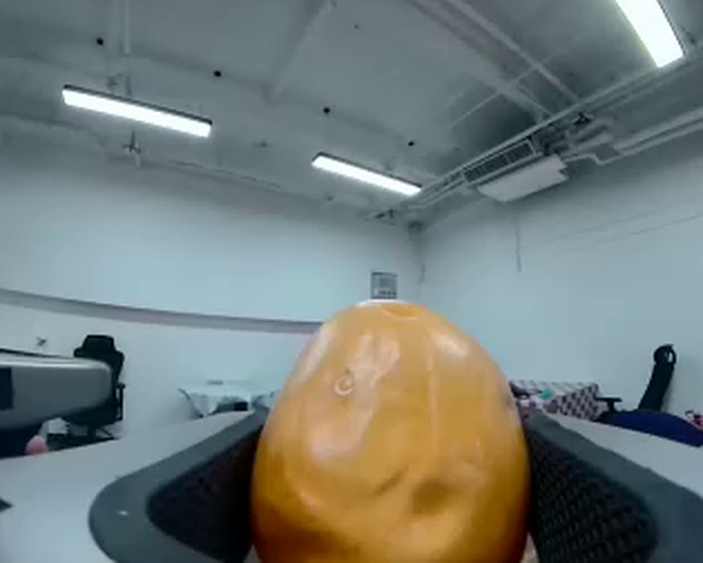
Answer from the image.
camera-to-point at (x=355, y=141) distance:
3.92 meters
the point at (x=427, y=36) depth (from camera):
2.27 meters
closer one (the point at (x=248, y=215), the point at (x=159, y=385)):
the point at (x=159, y=385)
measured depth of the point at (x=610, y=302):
2.96 meters
